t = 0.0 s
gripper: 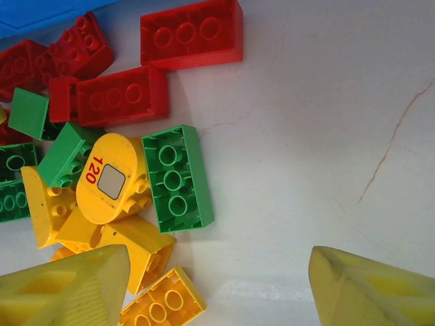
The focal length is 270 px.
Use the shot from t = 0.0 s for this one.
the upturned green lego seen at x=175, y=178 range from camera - 174 mm
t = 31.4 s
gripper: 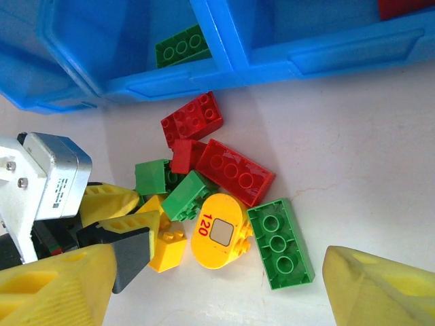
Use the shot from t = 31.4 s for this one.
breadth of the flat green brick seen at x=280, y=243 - 35 mm
